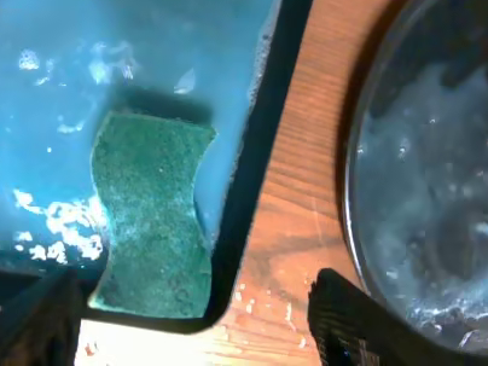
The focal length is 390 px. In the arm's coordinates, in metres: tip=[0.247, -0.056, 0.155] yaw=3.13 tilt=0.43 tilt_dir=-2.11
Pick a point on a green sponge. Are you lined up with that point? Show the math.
Green sponge: at (154, 209)
Going straight down, the gripper lands at: (141, 185)
Gap right in the picture: about 0.007 m
Gap up in the picture: about -0.014 m
Picture right, in the arm's axes = (cos(yaw), sin(yaw)) = (cos(3.13), sin(3.13)) = (-1.000, 0.012)
Picture up, in the arm's axes = (-sin(yaw), cos(yaw)) = (-0.012, -1.000)
Move = gap right * picture right + gap up * picture up = 0.007 * (-1.000, 0.012) + (-0.014) * (-0.012, -1.000) = (-0.007, 0.014) m
New position = tip + move = (0.247, -0.056) + (-0.007, 0.014) = (0.240, -0.042) m
Distance to move = sqrt((-0.007)^2 + 0.014^2) = 0.016 m
Lined up (within 0.02 m)? 0.016 < 0.02, so yes
